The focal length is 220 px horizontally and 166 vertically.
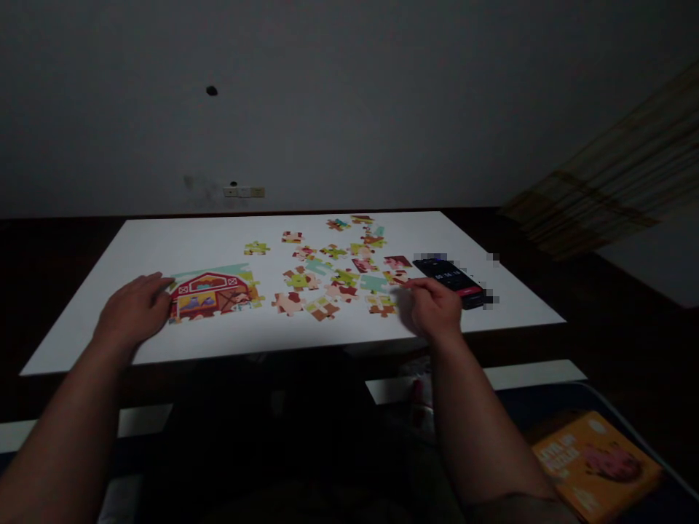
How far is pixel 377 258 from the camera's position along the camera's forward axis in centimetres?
54.6

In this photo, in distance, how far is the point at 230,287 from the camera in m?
0.396

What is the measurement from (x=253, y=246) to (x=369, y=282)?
27.6 centimetres

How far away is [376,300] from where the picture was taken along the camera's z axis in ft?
1.500

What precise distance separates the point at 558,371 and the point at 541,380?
83 mm

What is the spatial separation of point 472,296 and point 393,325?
0.616 feet

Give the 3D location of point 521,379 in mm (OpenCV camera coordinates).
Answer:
(444, 419, 745)

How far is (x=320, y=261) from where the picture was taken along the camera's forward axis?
0.497m

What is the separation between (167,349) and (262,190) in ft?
4.171

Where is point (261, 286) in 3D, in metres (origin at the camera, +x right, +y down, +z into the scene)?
(-0.173, 0.064, 0.415)

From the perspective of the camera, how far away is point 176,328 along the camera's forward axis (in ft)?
1.041

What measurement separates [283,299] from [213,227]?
1.178 feet

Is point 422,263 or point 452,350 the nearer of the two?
point 452,350

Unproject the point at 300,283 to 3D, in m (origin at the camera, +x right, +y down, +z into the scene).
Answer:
(-0.099, 0.058, 0.442)

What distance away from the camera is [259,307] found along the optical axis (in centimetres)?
38.3

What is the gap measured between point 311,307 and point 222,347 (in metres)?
0.170

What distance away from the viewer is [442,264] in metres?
0.568

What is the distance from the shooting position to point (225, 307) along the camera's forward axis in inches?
14.38

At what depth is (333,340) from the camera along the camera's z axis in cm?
37.6
